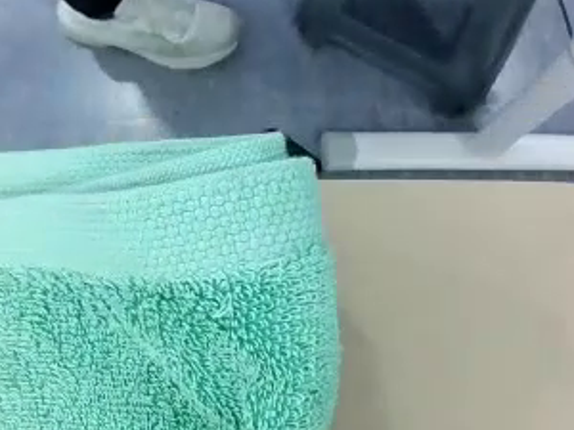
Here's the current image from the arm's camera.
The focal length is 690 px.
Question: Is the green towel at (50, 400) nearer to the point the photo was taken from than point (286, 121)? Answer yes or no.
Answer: yes

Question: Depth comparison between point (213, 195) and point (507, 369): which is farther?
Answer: point (507, 369)

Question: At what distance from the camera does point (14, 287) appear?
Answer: 16.2 centimetres

